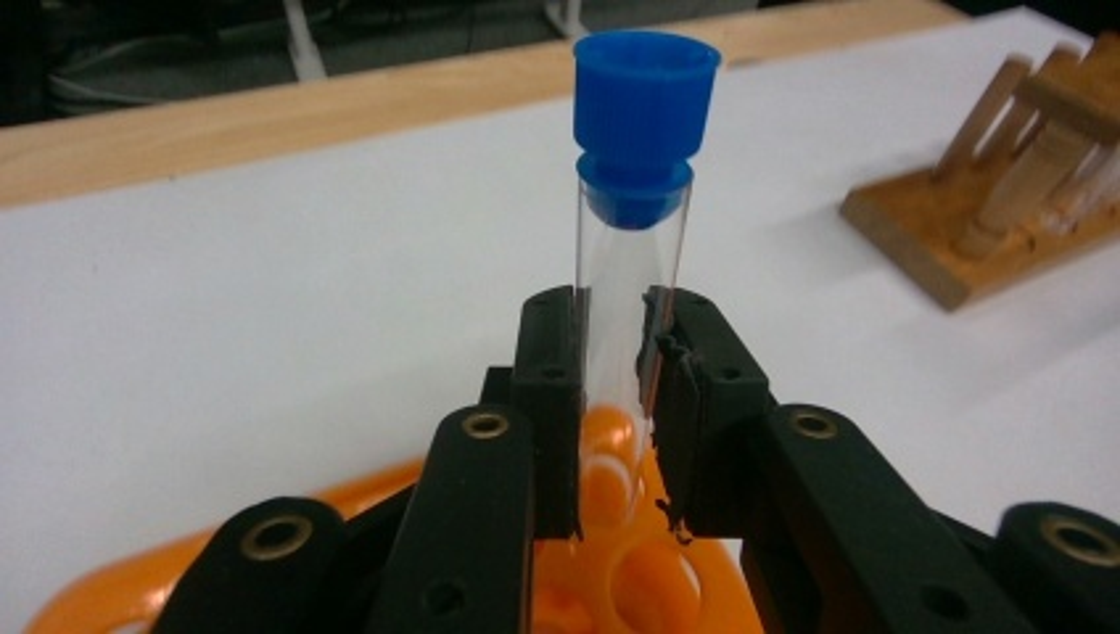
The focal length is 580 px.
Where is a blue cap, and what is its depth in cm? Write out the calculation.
Location: (664, 128)
Edges: (642, 229), (649, 33)
Span in pixels = √((649 − 642)² + (229 − 33)²) = 196 px
Physical span ≈ 2.0 cm
Depth = focal length × physical span ÷ span in pixels = 580 × 2.0 ÷ 196 = 5.9 cm
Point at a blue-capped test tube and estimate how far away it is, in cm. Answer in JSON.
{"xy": [624, 283], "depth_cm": 7.0}
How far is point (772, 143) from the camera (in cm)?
30.0
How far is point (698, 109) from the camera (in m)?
0.06
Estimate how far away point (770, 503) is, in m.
0.07
